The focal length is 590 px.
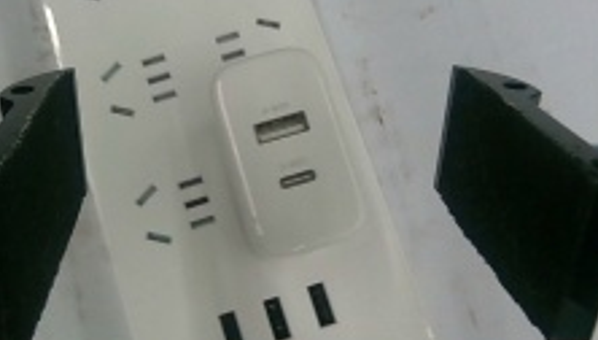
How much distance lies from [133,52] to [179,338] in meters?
0.09

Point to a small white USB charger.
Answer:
(284, 149)

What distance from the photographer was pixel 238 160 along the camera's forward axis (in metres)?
0.18

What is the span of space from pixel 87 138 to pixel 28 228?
99 mm

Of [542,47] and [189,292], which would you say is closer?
[189,292]

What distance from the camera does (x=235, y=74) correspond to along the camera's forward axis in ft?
0.60

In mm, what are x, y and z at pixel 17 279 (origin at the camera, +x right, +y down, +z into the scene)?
(-41, 16, 80)

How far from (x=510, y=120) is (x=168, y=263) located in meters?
0.11

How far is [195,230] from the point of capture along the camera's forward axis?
177 mm

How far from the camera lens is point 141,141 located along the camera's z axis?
17.9 centimetres

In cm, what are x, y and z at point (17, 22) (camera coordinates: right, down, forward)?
(-10.8, -5.6, 21.0)

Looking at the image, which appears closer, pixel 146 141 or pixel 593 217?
pixel 593 217

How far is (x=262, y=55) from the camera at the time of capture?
0.19 meters

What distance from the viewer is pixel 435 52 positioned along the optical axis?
226mm

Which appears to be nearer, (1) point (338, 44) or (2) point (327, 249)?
(2) point (327, 249)

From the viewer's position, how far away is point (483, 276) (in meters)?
0.21

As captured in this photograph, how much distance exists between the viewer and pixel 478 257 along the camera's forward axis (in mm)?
215
